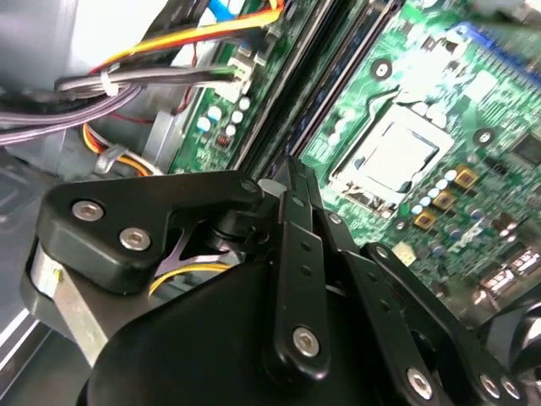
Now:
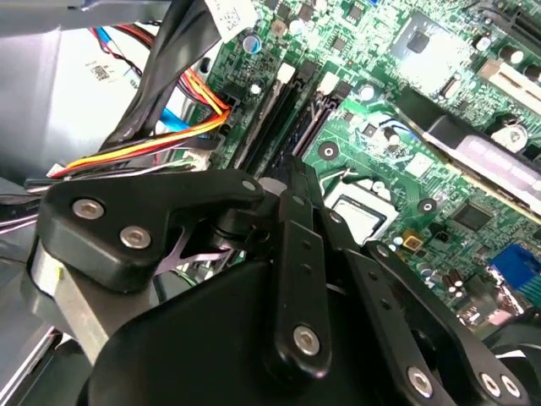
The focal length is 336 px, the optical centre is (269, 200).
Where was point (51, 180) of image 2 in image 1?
[87, 76]
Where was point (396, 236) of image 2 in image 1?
[449, 170]
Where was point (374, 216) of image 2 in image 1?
[427, 146]
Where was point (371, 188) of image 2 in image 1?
[425, 114]
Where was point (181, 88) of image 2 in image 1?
out of view
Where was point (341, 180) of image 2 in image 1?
[392, 104]
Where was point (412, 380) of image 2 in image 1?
on the gripper
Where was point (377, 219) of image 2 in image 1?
[430, 149]
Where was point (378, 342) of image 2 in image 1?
on the gripper
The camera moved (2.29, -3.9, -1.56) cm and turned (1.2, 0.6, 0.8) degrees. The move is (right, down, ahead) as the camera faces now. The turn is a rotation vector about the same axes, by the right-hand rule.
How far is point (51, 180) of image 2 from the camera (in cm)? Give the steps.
In image 1: (87, 76)
Lens distortion: small
Without the rotation = (87, 76) rotated by (-1.2, -0.6, -0.8) degrees = (82, 86)
Disparity in y = 86 - 180 = -94 px
Pixels from centre = 86 - 200 = -114 px
Depth = (focal length * move down - pixels from centre * move ahead) / disparity = (336 * (-3.9) - (-114) * (-1.56)) / (-94) = (-1310.4 - 177.84) / (-94) = -1488.24 / (-94) = 15.8 cm
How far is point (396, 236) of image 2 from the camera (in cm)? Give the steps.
In image 1: (449, 170)
Lens distortion: small
Without the rotation = (449, 170) rotated by (-1.2, -0.6, -0.8) degrees = (444, 175)
Disparity in y = 175 - 236 = -61 px
Pixels from centre = 175 - 200 = -25 px
Depth = (focal length * move down - pixels from centre * move ahead) / disparity = (336 * (-3.9) - (-25) * (-1.56)) / (-61) = (-1310.4 - 39) / (-61) = -1349.4 / (-61) = 22.1 cm
